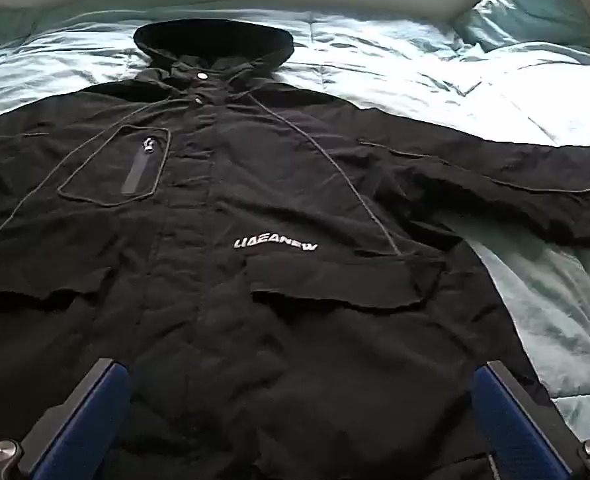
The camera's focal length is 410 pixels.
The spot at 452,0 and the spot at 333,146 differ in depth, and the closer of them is the spot at 333,146.
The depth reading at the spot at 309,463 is 0.196 m.
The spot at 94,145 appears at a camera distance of 0.449 m.
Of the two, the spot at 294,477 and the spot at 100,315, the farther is the spot at 100,315.
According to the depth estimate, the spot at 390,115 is 0.601 m from the camera.
